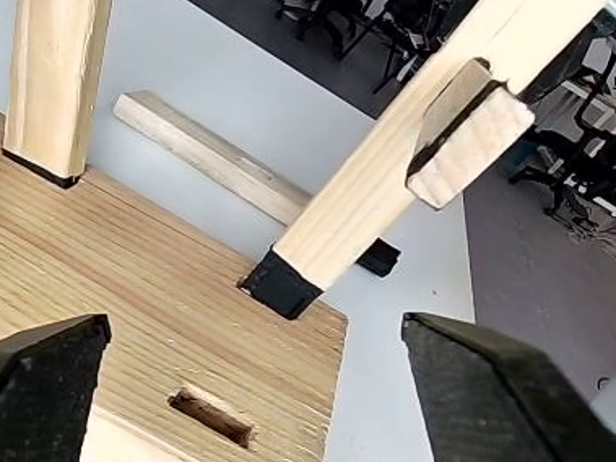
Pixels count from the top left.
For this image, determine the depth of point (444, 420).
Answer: 0.082 m.
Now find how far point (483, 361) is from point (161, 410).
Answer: 0.146 m.
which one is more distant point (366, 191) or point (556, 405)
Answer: Point (366, 191).
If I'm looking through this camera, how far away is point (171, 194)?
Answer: 0.348 m.
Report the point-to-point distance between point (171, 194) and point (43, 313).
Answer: 0.173 m.
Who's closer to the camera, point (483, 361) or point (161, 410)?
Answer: Point (483, 361).
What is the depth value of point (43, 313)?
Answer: 0.186 m.
